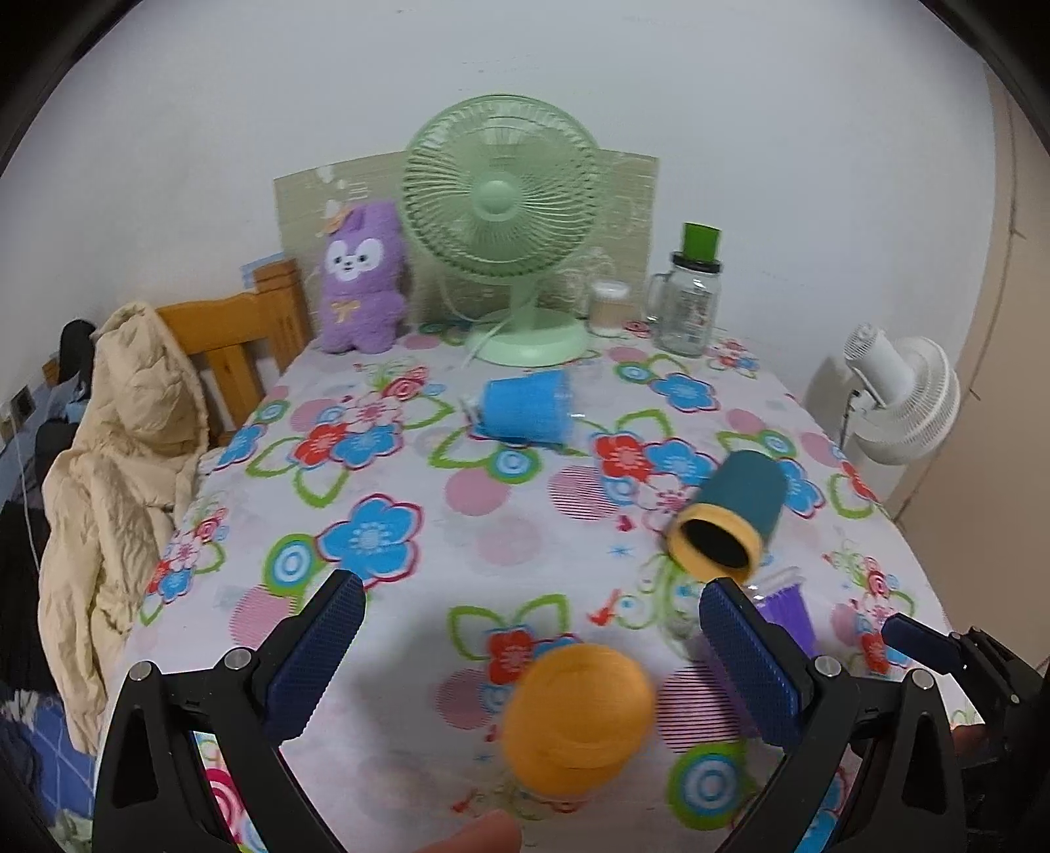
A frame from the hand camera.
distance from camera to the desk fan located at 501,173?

approx. 0.315 m

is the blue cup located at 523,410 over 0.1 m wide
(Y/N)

N

